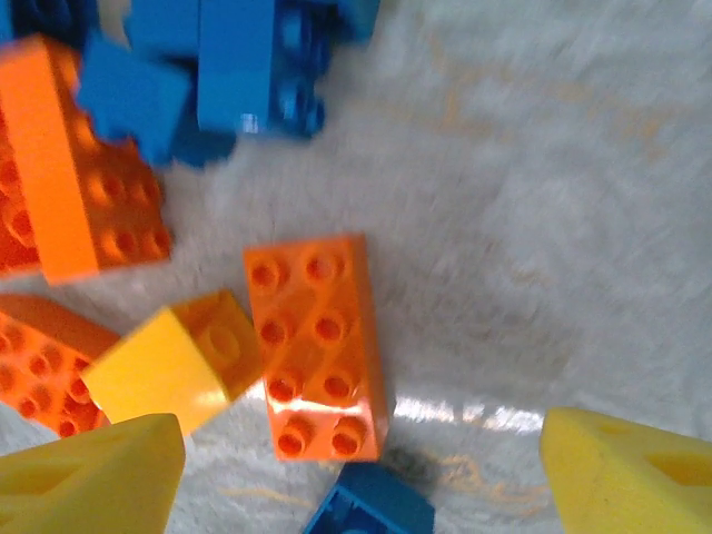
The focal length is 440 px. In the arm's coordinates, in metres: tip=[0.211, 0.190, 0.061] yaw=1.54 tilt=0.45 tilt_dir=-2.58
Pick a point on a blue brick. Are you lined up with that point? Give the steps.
Blue brick: at (373, 506)
Going straight down, the gripper lands at: (398, 370)
Offset right in the picture ≈ -0.004 m
Offset up in the picture ≈ -0.032 m
Picture right, in the arm's axes = (cos(yaw), sin(yaw)) = (cos(1.54), sin(1.54)) = (0.031, 1.000)
Picture up, in the arm's axes = (-sin(yaw), cos(yaw)) = (-1.000, 0.031)
Move = offset right · picture right + offset up · picture up = -0.004 · (0.031, 1.000) + (-0.032) · (-1.000, 0.031) = (0.032, -0.005) m
Goal = tip + move = (0.211, 0.190) + (0.032, -0.005) = (0.243, 0.185) m
Length of the move = √(0.032² + (-0.005)²) = 0.032 m
Lined up (within 0.02 m)? 0.032 ≥ 0.02, so no
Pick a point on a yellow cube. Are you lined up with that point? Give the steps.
Yellow cube: at (172, 362)
Going straight down, the gripper lands at: (398, 370)
Offset right in the picture ≈ -0.055 m
Offset up in the picture ≈ 0.008 m
Picture right, in the arm's axes = (cos(yaw), sin(yaw)) = (cos(1.54), sin(1.54)) = (0.031, 1.000)
Picture up, in the arm's axes = (-sin(yaw), cos(yaw)) = (-1.000, 0.031)
Move = offset right · picture right + offset up · picture up = -0.055 · (0.031, 1.000) + 0.008 · (-1.000, 0.031) = (-0.010, -0.055) m
Goal = tip + move = (0.211, 0.190) + (-0.010, -0.055) = (0.201, 0.135) m
Length of the move = √((-0.010)² + (-0.055)²) = 0.056 m
Lined up (within 0.02 m)? 0.056 ≥ 0.02, so no
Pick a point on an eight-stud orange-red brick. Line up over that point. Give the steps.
Eight-stud orange-red brick: at (319, 345)
Going straight down, the gripper lands at: (398, 370)
Offset right in the picture ≈ -0.017 m
Offset up in the picture ≈ 0.012 m
Picture right, in the arm's axes = (cos(yaw), sin(yaw)) = (cos(1.54), sin(1.54)) = (0.031, 1.000)
Picture up, in the arm's axes = (-sin(yaw), cos(yaw)) = (-1.000, 0.031)
Move = offset right · picture right + offset up · picture up = -0.017 · (0.031, 1.000) + 0.012 · (-1.000, 0.031) = (-0.013, -0.017) m
Goal = tip + move = (0.211, 0.190) + (-0.013, -0.017) = (0.198, 0.173) m
Length of the move = √((-0.013)² + (-0.017)²) = 0.021 m
Already lined up (within 0.02 m)? 0.021 ≥ 0.02, so no
